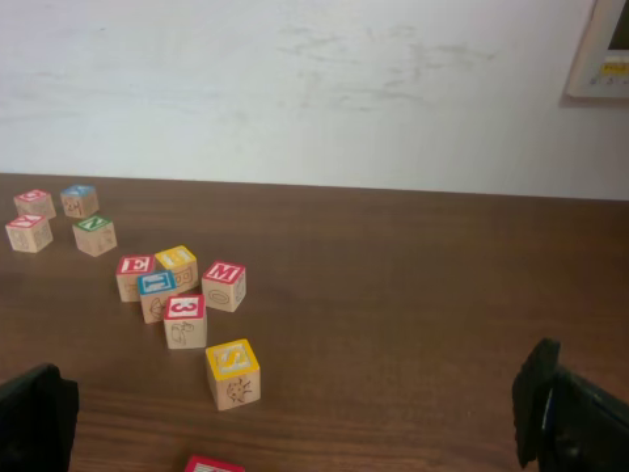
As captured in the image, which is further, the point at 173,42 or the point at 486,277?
the point at 173,42

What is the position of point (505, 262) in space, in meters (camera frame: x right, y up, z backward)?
(0.206, -0.029, -0.483)

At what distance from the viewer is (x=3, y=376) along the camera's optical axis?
288 millimetres

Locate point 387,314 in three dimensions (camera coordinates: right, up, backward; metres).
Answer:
(0.064, -0.070, -0.388)

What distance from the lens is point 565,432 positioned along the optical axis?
8.2cm

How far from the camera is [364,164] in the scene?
0.62 metres

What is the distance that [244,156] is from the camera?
1.998ft

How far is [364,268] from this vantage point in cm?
45.3

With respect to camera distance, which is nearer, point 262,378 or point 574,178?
point 262,378

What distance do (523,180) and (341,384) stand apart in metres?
0.47

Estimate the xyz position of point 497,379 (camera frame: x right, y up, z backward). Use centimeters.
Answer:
(13.6, -10.8, -33.3)

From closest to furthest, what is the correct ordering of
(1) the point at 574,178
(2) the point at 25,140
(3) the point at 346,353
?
(3) the point at 346,353 < (2) the point at 25,140 < (1) the point at 574,178

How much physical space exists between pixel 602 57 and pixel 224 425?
0.60 m

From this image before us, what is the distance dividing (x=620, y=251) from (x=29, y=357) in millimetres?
619

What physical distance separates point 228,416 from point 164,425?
0.04 metres

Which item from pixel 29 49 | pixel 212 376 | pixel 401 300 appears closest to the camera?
pixel 212 376

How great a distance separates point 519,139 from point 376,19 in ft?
0.85

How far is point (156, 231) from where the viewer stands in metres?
0.49

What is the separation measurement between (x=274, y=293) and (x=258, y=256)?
66 mm

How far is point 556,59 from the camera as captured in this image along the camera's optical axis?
0.56m

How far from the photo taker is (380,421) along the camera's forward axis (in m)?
0.29

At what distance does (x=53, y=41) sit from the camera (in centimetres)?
52.0

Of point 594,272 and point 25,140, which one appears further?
point 25,140
